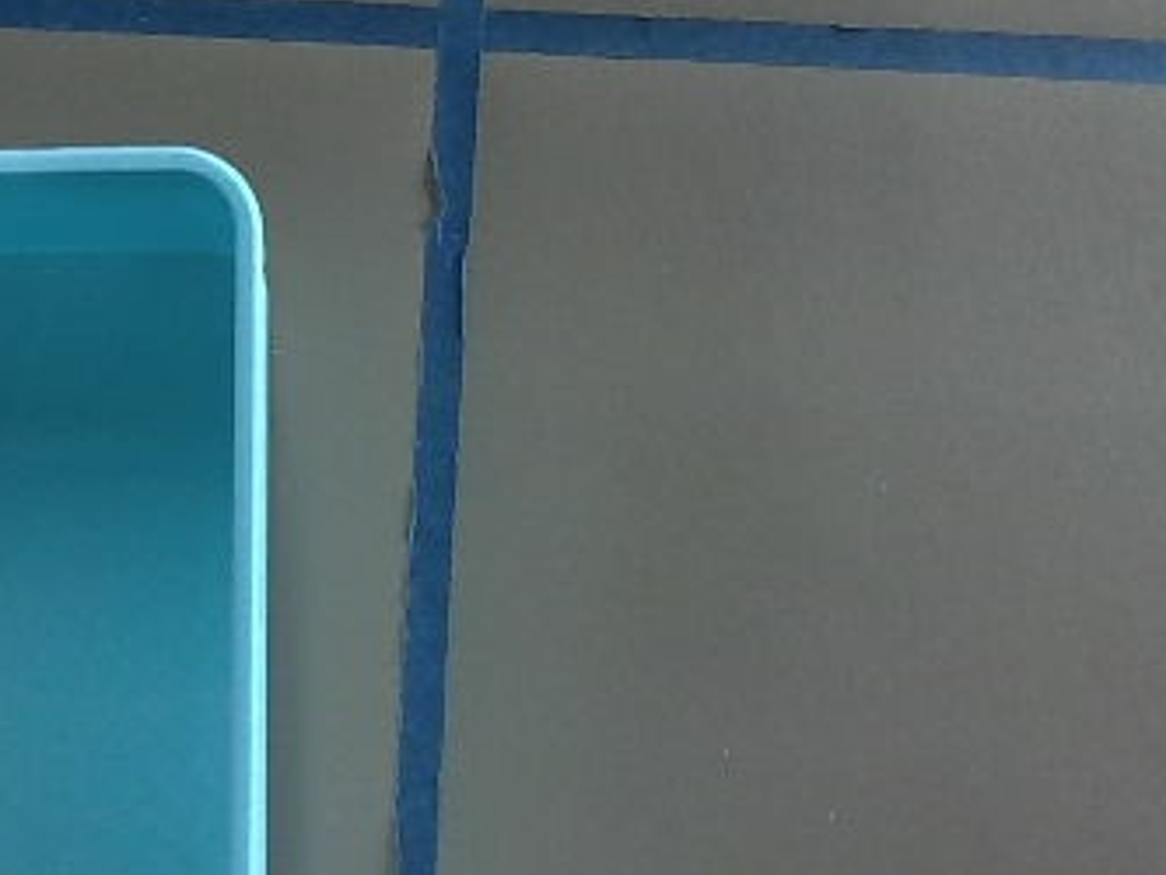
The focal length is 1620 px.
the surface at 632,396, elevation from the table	0.0 cm
